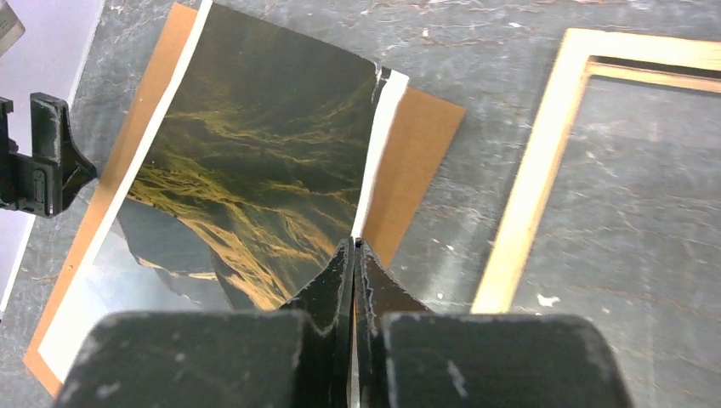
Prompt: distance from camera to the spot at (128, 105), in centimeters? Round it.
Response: 37 cm

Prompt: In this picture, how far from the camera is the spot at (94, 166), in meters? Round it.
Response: 0.37 m

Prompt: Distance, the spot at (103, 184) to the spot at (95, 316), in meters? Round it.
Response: 0.13 m

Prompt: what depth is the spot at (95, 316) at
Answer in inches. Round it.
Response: 14 in

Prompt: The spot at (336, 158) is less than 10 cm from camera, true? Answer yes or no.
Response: no

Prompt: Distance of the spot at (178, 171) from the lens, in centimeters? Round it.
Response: 33 cm

